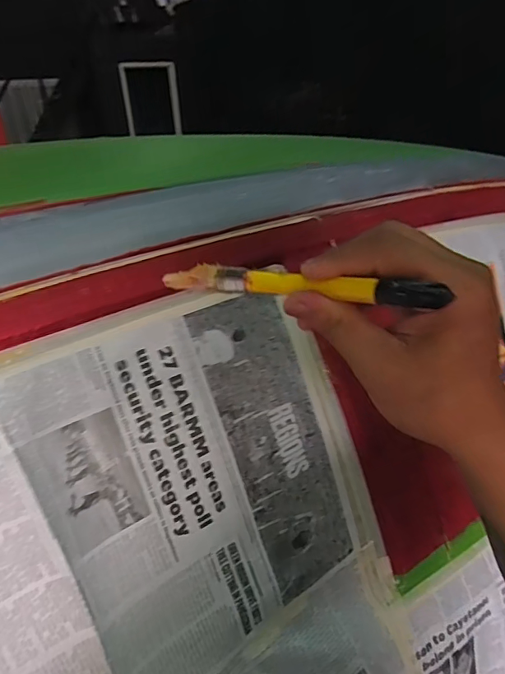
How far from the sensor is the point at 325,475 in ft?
1.576

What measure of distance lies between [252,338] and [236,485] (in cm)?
13.6

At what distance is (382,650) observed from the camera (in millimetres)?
494

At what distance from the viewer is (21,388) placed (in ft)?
1.123

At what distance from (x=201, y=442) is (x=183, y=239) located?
182mm

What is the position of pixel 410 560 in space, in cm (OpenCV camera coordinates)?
(18.1, 25.7, 54.2)

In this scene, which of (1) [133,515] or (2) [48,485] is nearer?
(2) [48,485]

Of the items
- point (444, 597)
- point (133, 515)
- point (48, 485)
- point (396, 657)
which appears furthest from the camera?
point (444, 597)

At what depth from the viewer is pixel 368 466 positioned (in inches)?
19.89

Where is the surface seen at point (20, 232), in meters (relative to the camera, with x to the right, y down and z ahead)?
(-0.180, -0.080, 0.366)

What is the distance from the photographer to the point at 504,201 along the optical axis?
2.242 ft

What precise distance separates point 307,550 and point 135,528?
0.181 meters

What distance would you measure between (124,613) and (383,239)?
33.9cm

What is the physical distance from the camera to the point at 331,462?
1.598ft

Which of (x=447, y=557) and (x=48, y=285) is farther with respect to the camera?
(x=447, y=557)

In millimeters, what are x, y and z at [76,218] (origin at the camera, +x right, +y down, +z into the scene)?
(-141, -95, 383)

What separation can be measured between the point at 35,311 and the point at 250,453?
0.721 ft

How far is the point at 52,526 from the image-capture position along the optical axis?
1.100ft

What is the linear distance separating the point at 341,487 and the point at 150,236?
0.314m

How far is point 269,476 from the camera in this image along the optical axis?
0.447 meters

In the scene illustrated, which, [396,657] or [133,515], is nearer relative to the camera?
[133,515]

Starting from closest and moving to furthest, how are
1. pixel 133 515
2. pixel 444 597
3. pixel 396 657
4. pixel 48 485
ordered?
pixel 48 485
pixel 133 515
pixel 396 657
pixel 444 597

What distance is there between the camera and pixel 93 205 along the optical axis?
0.399m
